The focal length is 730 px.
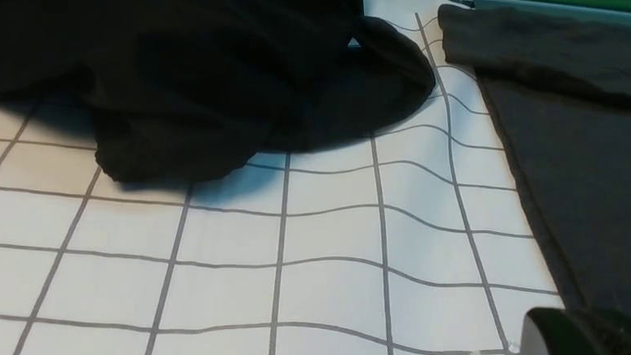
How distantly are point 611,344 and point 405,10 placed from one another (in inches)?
19.65

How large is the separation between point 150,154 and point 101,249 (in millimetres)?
50

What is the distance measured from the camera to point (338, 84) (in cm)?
43.0

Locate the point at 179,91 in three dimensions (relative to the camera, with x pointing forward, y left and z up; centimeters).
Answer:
(33.9, 6.3, 4.0)

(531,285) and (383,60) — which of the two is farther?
(383,60)

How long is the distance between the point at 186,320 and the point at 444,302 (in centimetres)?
11.2

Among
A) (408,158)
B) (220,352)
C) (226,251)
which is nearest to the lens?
(220,352)

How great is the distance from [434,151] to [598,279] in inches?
4.73

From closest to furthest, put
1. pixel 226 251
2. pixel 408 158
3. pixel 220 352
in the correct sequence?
pixel 220 352
pixel 226 251
pixel 408 158

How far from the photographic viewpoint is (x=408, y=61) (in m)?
0.458

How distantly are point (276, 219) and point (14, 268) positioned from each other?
117mm

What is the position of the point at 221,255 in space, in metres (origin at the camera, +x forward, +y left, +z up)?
(0.324, 0.042, -0.035)

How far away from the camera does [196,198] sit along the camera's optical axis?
35.4 centimetres

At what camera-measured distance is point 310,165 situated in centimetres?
39.1

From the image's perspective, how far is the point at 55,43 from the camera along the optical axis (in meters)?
0.352

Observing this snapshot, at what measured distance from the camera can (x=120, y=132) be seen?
34.2 cm

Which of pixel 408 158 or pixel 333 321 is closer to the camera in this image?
pixel 333 321

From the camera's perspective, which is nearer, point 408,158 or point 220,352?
point 220,352

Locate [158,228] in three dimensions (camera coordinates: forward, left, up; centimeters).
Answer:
(33.3, 7.2, -2.3)

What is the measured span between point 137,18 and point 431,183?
17.4 centimetres

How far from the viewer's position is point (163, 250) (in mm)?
322

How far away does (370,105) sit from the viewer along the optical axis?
428 mm

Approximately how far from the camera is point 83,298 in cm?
29.3
